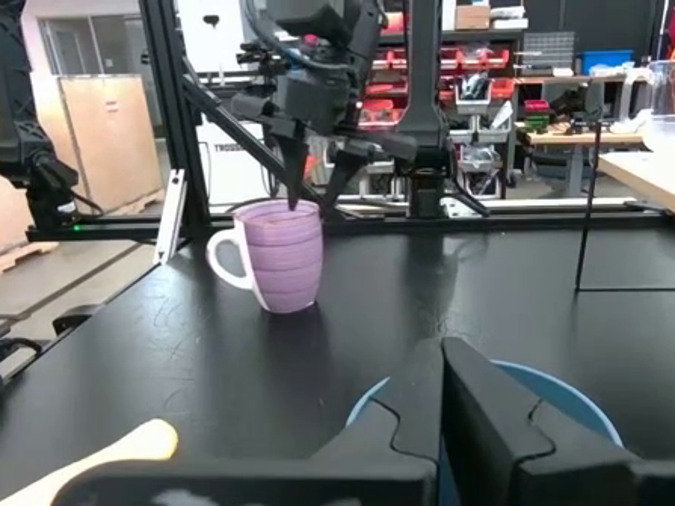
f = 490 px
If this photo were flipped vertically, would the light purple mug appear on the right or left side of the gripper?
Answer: left
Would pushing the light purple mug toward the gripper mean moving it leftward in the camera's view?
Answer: no
